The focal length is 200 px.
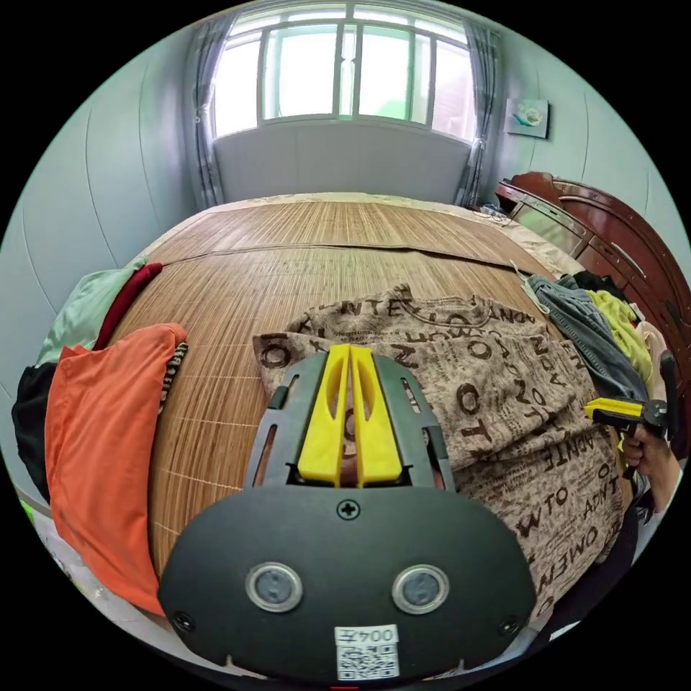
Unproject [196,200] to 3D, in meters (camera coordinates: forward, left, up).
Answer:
(1.649, 1.845, 1.860)

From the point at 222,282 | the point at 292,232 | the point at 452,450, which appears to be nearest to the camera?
the point at 452,450

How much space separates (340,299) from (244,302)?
0.212m

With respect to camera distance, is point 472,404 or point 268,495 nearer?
point 268,495

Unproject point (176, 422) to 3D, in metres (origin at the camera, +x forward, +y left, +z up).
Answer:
(0.232, 0.259, -0.106)

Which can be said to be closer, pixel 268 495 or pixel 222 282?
pixel 268 495

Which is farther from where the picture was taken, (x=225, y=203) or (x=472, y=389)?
(x=225, y=203)

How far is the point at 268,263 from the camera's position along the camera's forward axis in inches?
20.19

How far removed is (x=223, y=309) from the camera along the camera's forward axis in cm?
39.3

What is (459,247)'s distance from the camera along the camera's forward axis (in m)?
0.667

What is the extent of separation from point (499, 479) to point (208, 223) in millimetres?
1532

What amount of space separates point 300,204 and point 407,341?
1188 millimetres

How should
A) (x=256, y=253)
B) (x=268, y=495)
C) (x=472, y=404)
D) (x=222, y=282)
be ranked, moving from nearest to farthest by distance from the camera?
(x=268, y=495)
(x=472, y=404)
(x=222, y=282)
(x=256, y=253)

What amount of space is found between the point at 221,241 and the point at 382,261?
0.644 m

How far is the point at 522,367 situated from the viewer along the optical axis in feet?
0.964

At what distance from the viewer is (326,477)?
6.0 cm

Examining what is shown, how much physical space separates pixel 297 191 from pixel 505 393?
2660 mm

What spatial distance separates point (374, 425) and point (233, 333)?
35.7 centimetres

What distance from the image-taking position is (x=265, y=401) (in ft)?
0.876

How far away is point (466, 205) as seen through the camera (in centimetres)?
182.0

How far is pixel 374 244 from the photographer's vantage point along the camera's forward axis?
609 millimetres

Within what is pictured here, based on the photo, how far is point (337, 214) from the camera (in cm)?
87.0

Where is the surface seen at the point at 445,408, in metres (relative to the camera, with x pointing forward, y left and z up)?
(0.241, -0.129, -0.073)
